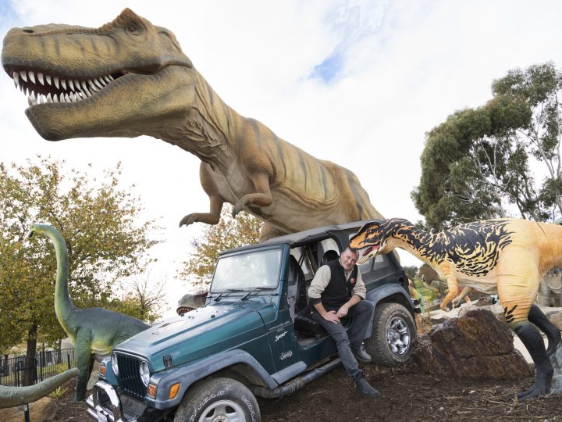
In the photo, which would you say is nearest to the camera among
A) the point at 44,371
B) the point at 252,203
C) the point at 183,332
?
the point at 183,332

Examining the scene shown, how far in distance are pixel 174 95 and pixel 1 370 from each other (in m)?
15.6

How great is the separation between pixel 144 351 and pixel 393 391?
243cm

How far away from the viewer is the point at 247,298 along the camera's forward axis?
3921mm

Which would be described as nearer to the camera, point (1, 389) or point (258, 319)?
point (258, 319)

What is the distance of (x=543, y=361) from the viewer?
9.75 ft

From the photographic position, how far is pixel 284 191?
432 centimetres

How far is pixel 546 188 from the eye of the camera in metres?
18.7

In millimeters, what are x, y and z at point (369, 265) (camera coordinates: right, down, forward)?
(1113, 682, 4674)

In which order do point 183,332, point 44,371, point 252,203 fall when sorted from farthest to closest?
1. point 44,371
2. point 252,203
3. point 183,332

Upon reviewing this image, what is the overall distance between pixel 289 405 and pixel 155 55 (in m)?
3.67

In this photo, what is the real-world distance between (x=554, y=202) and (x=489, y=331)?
18915 mm

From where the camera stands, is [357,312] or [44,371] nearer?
[357,312]

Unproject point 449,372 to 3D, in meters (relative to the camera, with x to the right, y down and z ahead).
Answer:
(1.81, 1.74, 4.01)

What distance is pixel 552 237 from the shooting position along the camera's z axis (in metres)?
2.95

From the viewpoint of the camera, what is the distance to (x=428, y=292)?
23157mm

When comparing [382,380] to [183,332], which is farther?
[382,380]

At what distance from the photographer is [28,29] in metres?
2.74

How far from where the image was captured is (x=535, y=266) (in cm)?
286

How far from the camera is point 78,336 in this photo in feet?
17.5

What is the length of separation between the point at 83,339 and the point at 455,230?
5.09 m

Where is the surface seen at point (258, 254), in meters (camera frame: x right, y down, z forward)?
(-0.26, 0.50, 4.26)

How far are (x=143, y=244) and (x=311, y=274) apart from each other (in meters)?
8.81
